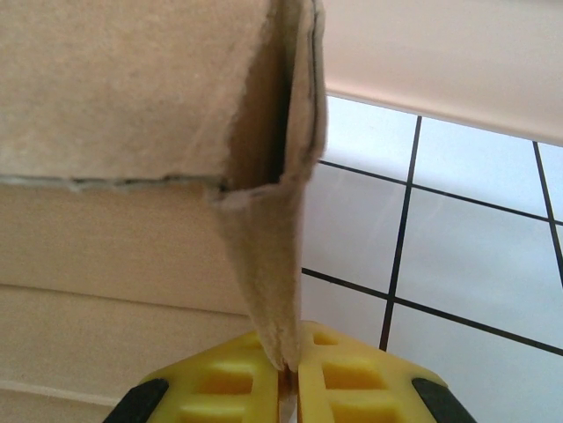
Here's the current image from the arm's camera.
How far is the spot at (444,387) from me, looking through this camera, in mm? About 60mm.
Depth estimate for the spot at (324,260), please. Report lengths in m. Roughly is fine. About 0.22m.
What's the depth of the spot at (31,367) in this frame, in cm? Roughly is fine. About 16cm.
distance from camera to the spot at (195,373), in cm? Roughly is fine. About 7cm.
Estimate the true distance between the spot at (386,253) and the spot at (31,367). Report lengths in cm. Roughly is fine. About 20cm.
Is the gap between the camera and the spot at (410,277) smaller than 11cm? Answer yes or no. No.
